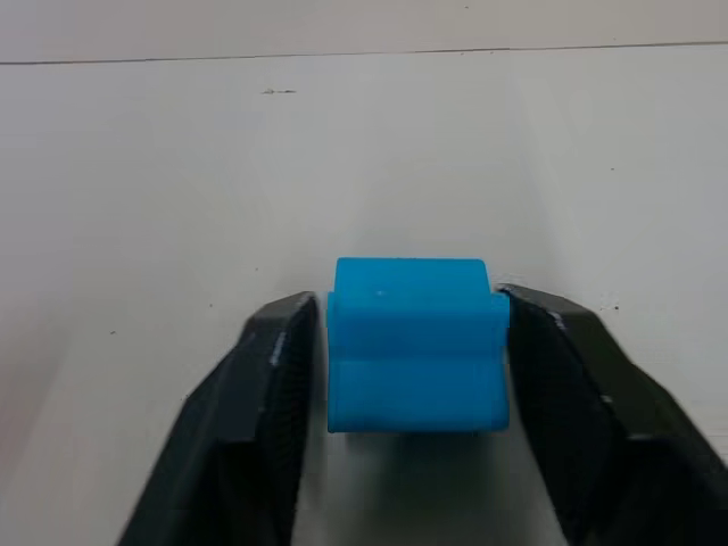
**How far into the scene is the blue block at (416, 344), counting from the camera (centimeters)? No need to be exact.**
Around 8 cm

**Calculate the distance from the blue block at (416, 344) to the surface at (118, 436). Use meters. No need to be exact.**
Around 0.07 m

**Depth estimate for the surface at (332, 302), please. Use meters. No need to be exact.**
Around 0.08 m

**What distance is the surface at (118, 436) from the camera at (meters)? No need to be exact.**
Around 0.09 m

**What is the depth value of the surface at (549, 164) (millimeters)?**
Around 132 mm

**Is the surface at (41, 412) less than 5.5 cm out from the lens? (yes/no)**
No

